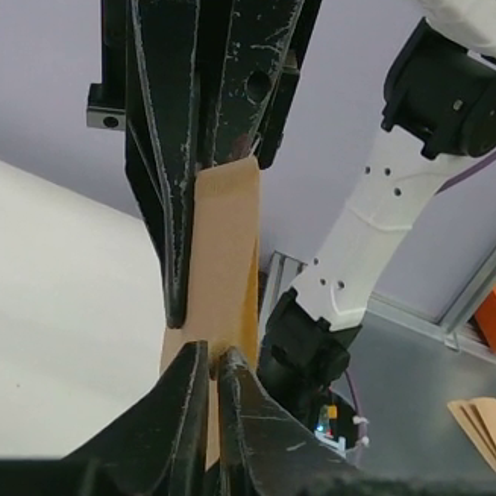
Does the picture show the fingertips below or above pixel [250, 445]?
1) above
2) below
1) above
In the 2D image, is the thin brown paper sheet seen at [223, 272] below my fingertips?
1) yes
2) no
2) no
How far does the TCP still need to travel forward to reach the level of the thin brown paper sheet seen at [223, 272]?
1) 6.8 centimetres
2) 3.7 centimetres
2) 3.7 centimetres
